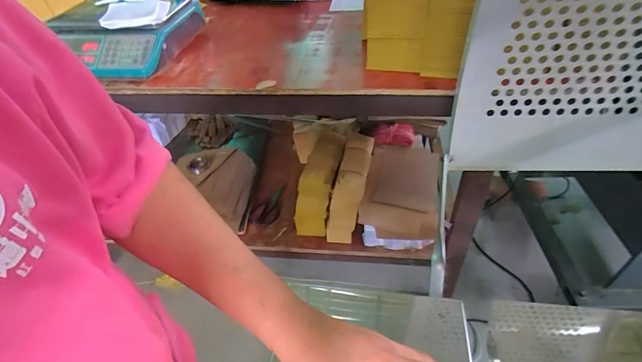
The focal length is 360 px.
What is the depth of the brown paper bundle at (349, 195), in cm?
109.1
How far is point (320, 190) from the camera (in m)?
1.080
